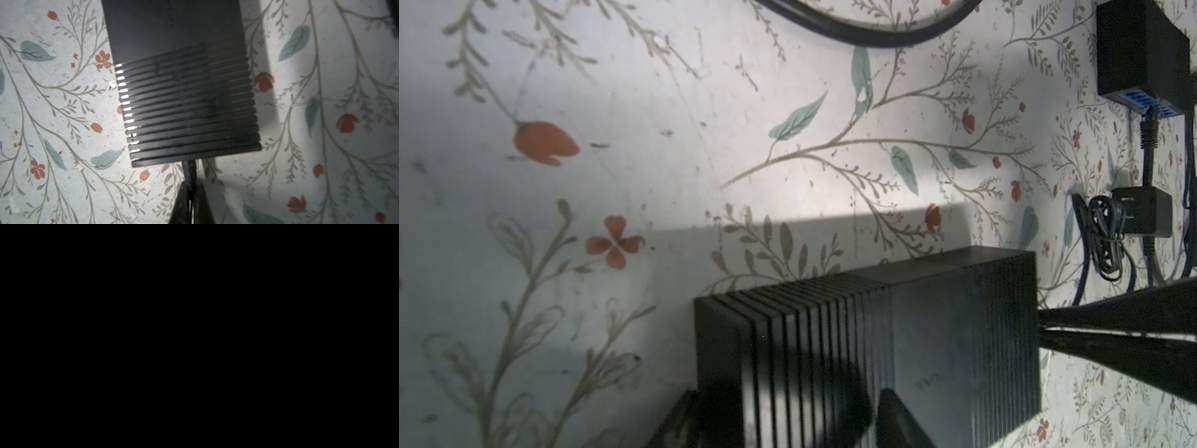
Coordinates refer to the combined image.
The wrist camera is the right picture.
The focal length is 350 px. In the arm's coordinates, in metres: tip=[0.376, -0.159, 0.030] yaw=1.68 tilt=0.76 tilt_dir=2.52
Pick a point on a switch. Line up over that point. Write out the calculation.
Switch: pixel (960, 330)
Where the gripper would land: (784, 413)
Gap right in the image ≈ 0.064 m
Gap up in the image ≈ 0.013 m
Image right, in the arm's axes = (cos(yaw), sin(yaw)) = (cos(1.68), sin(1.68)) = (-0.109, 0.994)
Image up, in the arm's axes = (-sin(yaw), cos(yaw)) = (-0.994, -0.109)
Move = gap right × image right + gap up × image up = 0.064 × (-0.109, 0.994) + 0.013 × (-0.994, -0.109) = (-0.020, 0.062) m
Goal = tip + move = (0.376, -0.159) + (-0.020, 0.062) = (0.356, -0.097) m
Distance to move = √((-0.020)² + 0.062²) = 0.065 m
Lined up to begin with (within 0.02 m)? 0.065 ≥ 0.02, so no
